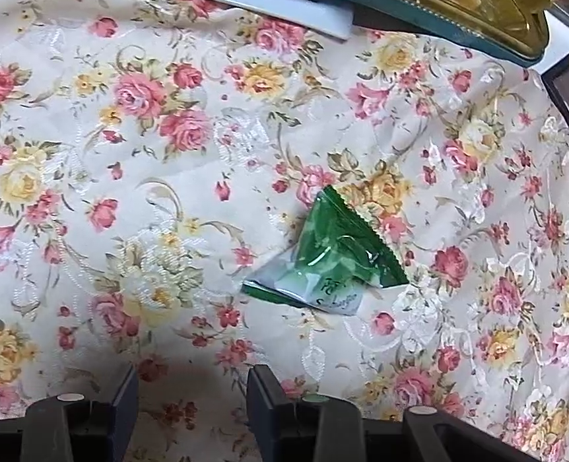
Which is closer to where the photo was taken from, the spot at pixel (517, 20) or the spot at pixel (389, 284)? the spot at pixel (389, 284)
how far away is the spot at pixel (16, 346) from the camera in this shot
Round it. 20 cm
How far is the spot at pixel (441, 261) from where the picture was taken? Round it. 27 cm
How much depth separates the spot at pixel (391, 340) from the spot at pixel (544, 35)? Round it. 4 cm
